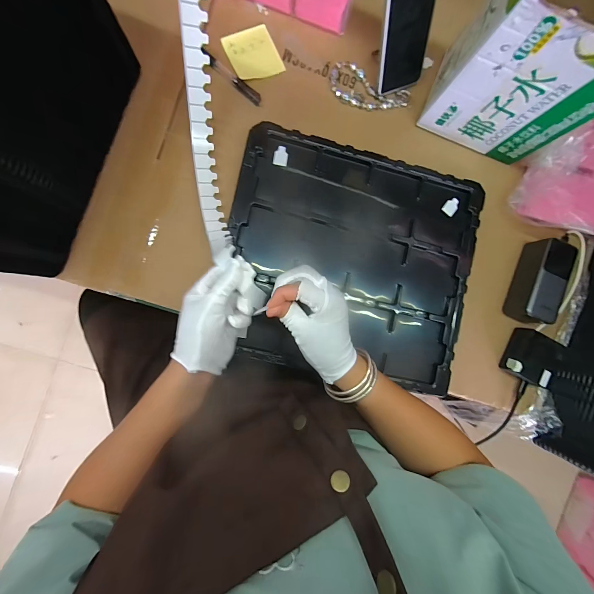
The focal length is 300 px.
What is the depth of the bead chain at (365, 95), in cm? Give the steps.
Endpoints: (331, 69), (407, 106)
Actual size ~ 13.7 cm
Size in pixels = sqrt((407 - 331)**2 + (106 - 69)**2) = 85 px
Distance from the camera = focal length * actual size / size in pixels = 300 * 13.7 / 85 = 48.4 cm
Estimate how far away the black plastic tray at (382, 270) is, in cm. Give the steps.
Endpoints: (227, 223), (470, 272)
Actual size ~ 36.8 cm
Size in pixels = sqrt((470 - 227)**2 + (272 - 223)**2) = 248 px
Distance from the camera = focal length * actual size / size in pixels = 300 * 36.8 / 248 = 44.5 cm
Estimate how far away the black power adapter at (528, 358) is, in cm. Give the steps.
Endpoints: (507, 343), (558, 368)
Actual size ~ 9.3 cm
Size in pixels = sqrt((558 - 507)**2 + (368 - 343)**2) = 57 px
Distance from the camera = focal length * actual size / size in pixels = 300 * 9.3 / 57 = 48.9 cm
